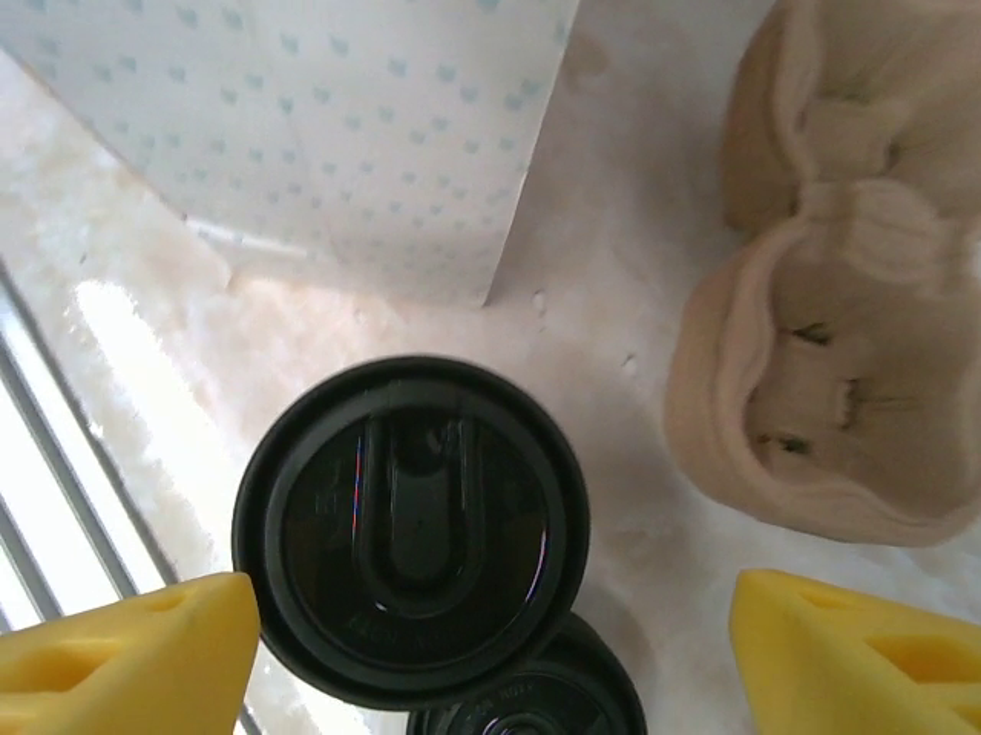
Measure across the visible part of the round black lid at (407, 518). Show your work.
True size ≈ 8.4 cm
Opposite edges: (349, 371), (474, 688)
Size in the image = √((474 − 349)² + (688 − 371)²) = 341 px
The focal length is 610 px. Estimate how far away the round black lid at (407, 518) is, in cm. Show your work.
Distance = focal length × true size ÷ size in the image = 610 × 8.4 ÷ 341 = 15.0 cm
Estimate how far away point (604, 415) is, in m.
0.27
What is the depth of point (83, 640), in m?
0.07
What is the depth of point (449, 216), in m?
0.17
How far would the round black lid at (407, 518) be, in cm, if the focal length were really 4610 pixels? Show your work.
Distance = focal length × true size ÷ size in the image = 4610 × 8.4 ÷ 341 = 113.6 cm
